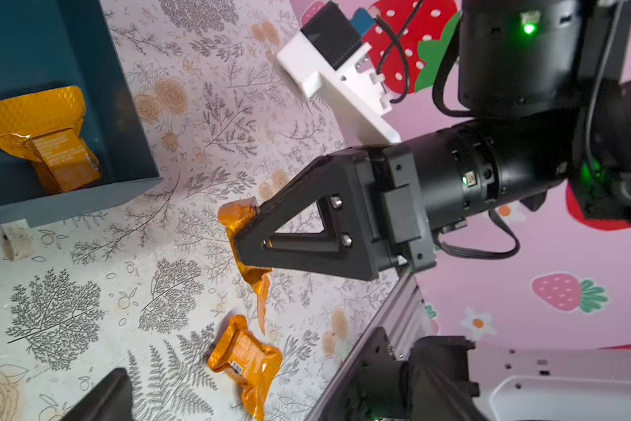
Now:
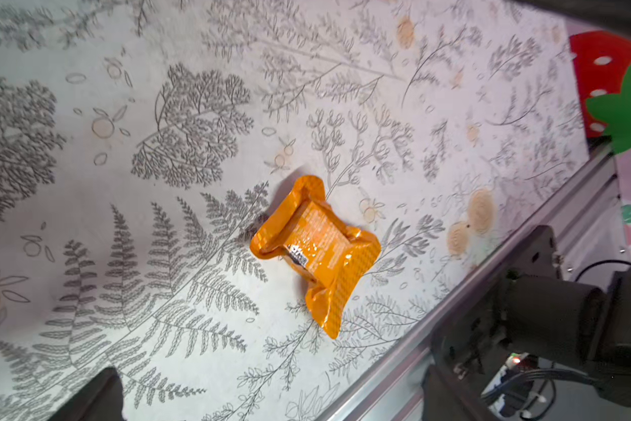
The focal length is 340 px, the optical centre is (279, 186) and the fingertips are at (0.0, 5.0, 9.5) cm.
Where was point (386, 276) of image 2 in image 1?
[288, 376]
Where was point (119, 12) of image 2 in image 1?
[133, 235]
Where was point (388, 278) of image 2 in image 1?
[289, 377]
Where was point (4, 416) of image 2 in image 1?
out of view
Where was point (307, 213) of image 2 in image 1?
[239, 338]
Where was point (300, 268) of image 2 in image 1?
[237, 376]
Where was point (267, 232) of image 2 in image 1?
[217, 354]
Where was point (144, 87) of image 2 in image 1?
[145, 275]
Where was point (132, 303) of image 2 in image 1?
[138, 416]
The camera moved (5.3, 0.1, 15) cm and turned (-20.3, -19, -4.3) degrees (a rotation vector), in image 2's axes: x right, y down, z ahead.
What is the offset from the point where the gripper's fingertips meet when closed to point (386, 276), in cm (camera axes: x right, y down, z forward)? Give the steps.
In image 1: (288, 376)
Lens distortion: small, but non-square pixels can throw off triangulation
Estimated depth ≈ 23.9 cm
Right of the camera ≈ 7.6 cm
Down from the camera ≈ 5.9 cm
From the fingertips = (right, down, depth) − fingertips = (7.6, 5.9, 23.9) − (0.0, 5.0, 9.5) = (7.6, 0.9, 14.4) cm
Would the fingertips close on that exact spot? no
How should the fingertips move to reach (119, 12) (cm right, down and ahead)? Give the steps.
In image 1: (133, 235)
Lens distortion: small
Without the rotation = (133, 235) rotated by (20.3, 19, 4.3) degrees = (255, 107)
Parallax in x = 255 − 119 = 136 px
Pixels from centre = 255 − 279 = -24 px
Depth = (focal length × move right − pixels from centre × move ahead) / parallax = (340 × 5.3 − (-24) × 15) / 136 = (1802 − (-360)) / 136 = 2162 / 136 = 15.9 cm
Right of the camera ≈ -7.5 cm
Down from the camera ≈ -7.6 cm
From the fingertips = (right, down, depth) − fingertips = (-7.5, -7.6, 15.9) − (0.0, 5.0, 9.5) = (-7.5, -12.6, 6.4) cm
Would the fingertips close on that exact spot? no
